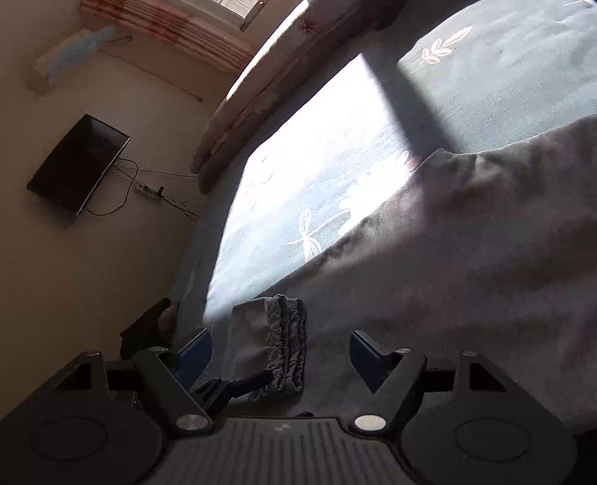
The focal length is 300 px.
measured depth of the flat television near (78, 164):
1482 mm
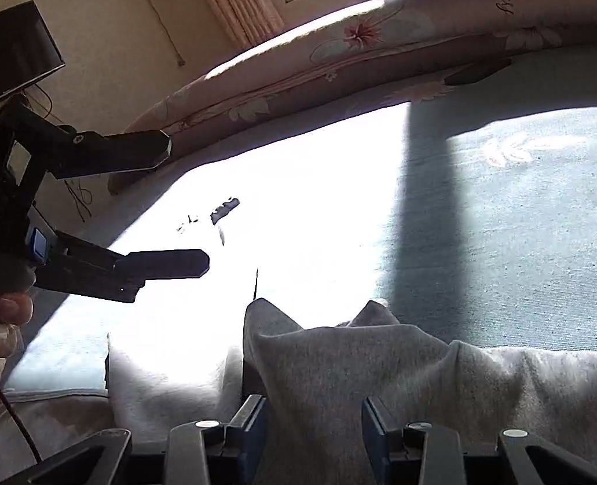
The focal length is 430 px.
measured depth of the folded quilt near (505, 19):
712 mm
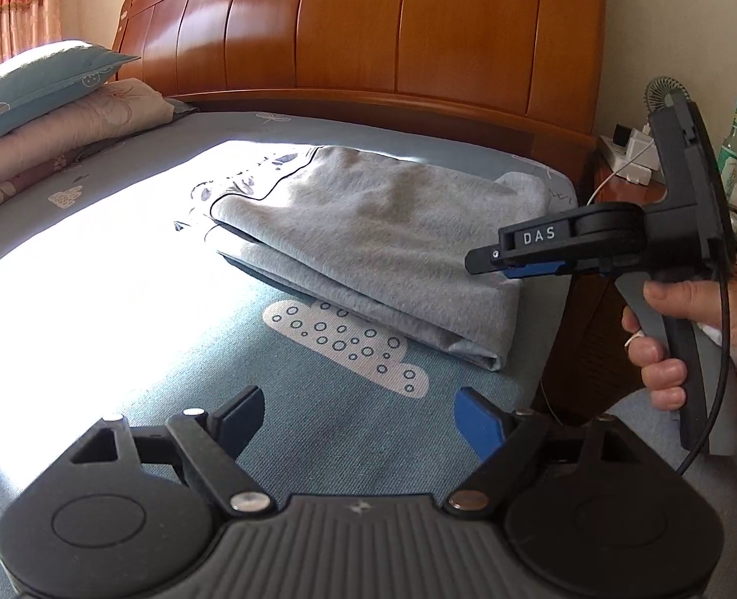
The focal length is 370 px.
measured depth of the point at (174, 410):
190 mm
